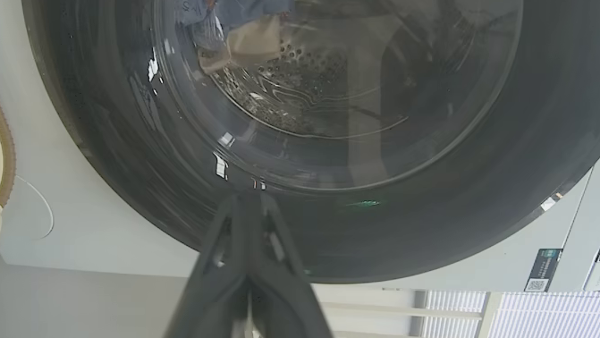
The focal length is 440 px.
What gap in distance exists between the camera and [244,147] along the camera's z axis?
1.383ft

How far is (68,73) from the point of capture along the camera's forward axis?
1.080 feet

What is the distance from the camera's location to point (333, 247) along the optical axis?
0.417m

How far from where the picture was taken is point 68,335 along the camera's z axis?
713 millimetres

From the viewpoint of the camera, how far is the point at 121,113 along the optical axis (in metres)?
0.351

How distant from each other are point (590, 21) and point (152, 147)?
13.25 inches

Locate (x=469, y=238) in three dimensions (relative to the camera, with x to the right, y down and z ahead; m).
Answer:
(0.144, 0.059, 0.394)

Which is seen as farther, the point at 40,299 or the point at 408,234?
the point at 40,299

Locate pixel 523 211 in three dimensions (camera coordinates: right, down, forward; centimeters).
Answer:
(17.8, 3.3, 36.9)

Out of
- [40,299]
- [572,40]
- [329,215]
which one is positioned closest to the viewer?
[572,40]

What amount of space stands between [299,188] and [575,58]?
23.5 centimetres

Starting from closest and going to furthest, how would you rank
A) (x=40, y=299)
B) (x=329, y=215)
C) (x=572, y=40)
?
(x=572, y=40)
(x=329, y=215)
(x=40, y=299)

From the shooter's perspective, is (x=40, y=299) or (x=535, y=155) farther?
(x=40, y=299)

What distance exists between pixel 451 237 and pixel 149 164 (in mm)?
270

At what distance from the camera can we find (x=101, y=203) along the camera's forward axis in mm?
462

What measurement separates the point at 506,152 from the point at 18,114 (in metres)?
0.445

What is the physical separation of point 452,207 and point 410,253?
56 millimetres

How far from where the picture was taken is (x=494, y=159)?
0.365m

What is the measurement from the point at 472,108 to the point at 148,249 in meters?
0.369

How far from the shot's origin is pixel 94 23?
31.1 cm

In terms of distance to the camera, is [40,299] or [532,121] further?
[40,299]

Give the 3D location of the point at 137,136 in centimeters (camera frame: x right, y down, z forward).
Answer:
(-13.9, -2.7, 36.2)

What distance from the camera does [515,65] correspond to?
12.94 inches
